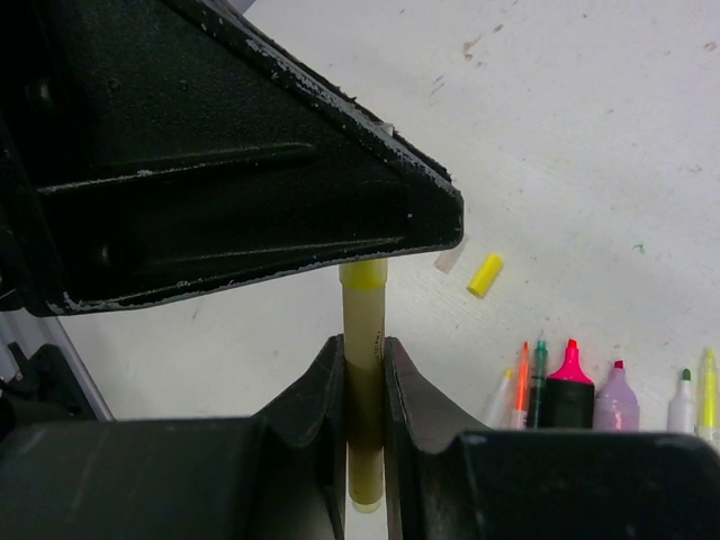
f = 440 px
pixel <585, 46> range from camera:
35.9 centimeters
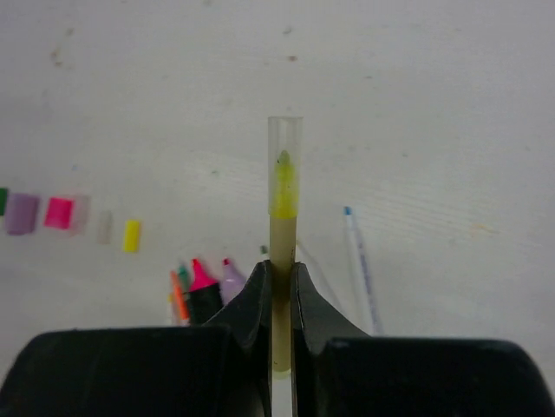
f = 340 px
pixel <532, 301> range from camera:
25.1 centimeters
